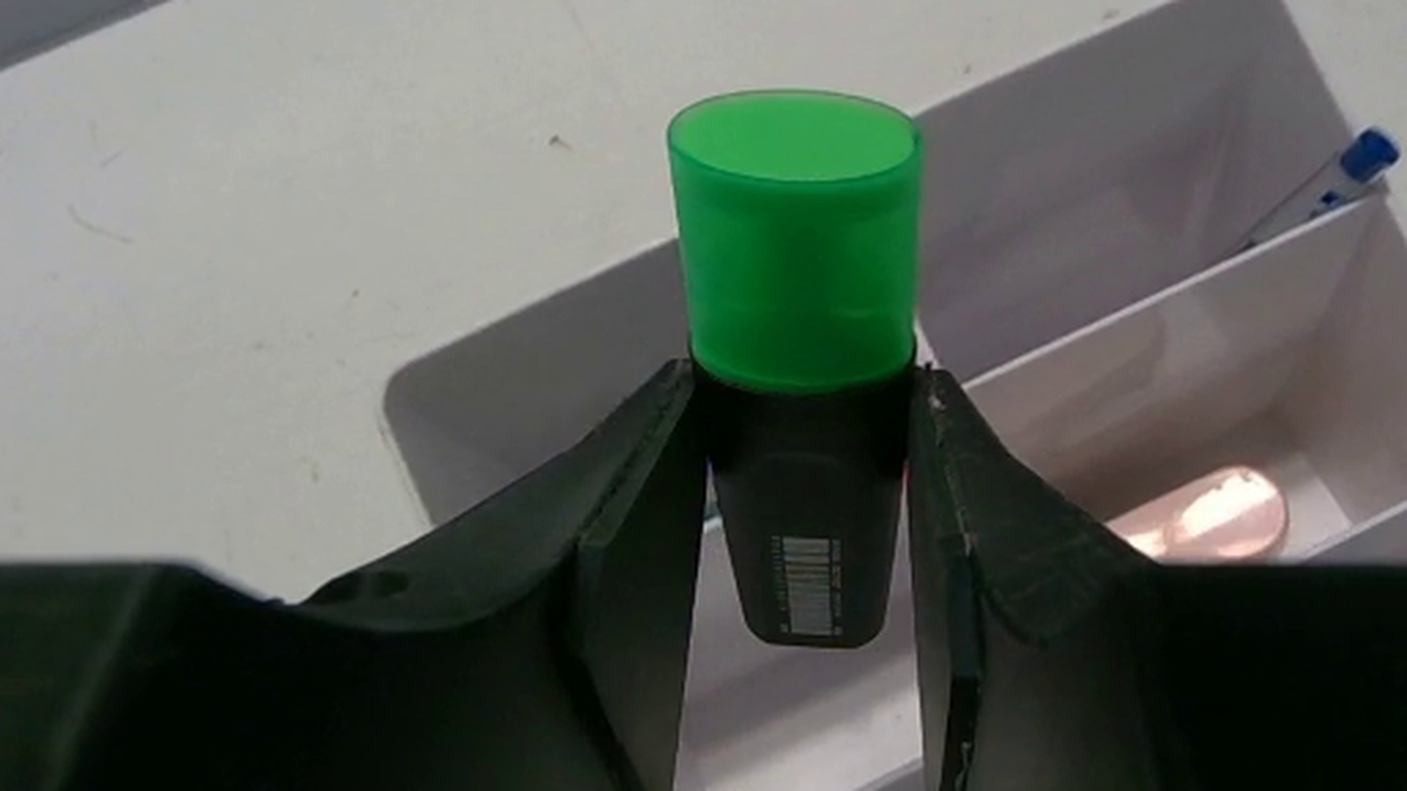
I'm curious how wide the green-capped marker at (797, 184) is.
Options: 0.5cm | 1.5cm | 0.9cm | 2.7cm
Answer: 2.7cm
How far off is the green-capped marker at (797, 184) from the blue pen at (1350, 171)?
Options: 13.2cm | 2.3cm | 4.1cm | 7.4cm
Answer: 13.2cm
